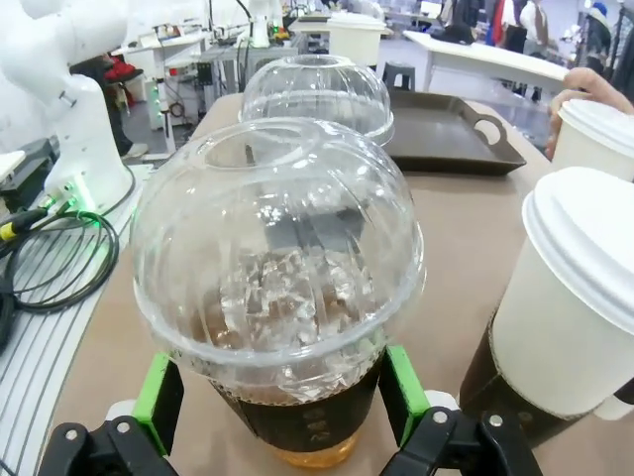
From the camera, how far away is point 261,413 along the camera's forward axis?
0.096 m

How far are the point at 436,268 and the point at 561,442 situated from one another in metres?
0.186

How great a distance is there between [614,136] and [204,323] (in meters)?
0.278

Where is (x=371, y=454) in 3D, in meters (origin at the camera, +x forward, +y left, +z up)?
(0.189, -0.033, -0.124)

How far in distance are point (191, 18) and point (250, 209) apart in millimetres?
2440

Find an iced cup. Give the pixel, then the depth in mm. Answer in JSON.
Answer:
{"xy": [281, 297], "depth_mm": 75}

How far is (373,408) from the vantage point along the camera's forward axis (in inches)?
8.37

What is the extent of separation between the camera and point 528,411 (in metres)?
0.125

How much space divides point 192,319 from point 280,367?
2.2cm

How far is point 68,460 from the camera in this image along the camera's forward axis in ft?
0.204

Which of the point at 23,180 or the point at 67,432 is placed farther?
the point at 23,180

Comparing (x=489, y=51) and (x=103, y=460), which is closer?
(x=103, y=460)

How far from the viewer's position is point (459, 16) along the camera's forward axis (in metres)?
5.106

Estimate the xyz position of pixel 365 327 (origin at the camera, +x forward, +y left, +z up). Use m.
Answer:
(0.080, -0.011, -0.018)

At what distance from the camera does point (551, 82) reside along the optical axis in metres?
1.505

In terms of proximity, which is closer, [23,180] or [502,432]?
[502,432]

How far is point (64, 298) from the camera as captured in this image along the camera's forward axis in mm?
440

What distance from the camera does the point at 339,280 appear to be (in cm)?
7.8
